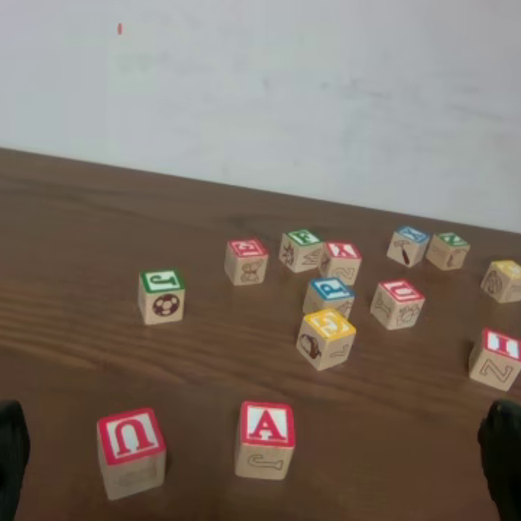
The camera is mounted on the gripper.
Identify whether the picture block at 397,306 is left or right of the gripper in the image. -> right
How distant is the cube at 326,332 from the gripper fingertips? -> approx 25.3cm
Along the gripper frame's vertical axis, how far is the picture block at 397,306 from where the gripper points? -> Move 13.4cm down.
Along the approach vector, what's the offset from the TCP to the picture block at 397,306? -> Looks like 26.4cm.
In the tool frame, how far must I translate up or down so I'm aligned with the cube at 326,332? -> You'd move 12.5cm down.
